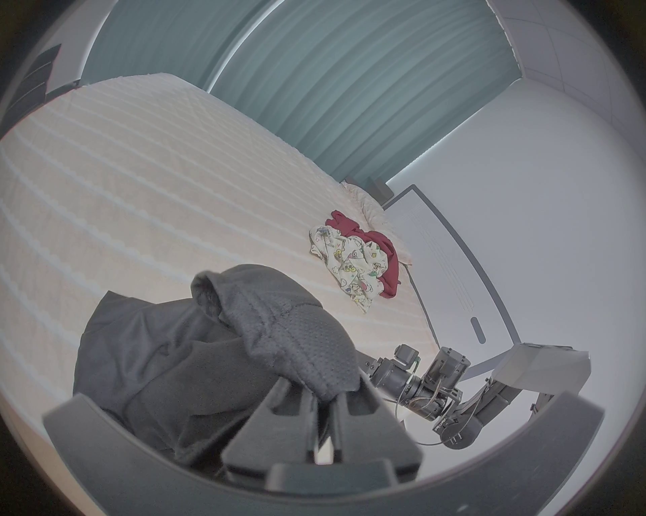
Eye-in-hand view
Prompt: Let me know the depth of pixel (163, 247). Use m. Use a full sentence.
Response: From the lens, pixel (163, 247) is about 0.230 meters away.

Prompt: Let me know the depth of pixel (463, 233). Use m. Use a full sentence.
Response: From the lens, pixel (463, 233) is about 0.982 meters away.

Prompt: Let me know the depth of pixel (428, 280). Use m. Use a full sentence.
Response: From the lens, pixel (428, 280) is about 1.055 meters away.

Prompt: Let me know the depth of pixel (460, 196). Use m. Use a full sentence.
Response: From the lens, pixel (460, 196) is about 1.069 meters away.

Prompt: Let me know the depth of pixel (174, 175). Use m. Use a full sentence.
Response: From the lens, pixel (174, 175) is about 0.308 meters away.

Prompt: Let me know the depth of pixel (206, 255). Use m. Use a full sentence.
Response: From the lens, pixel (206, 255) is about 0.286 meters away.

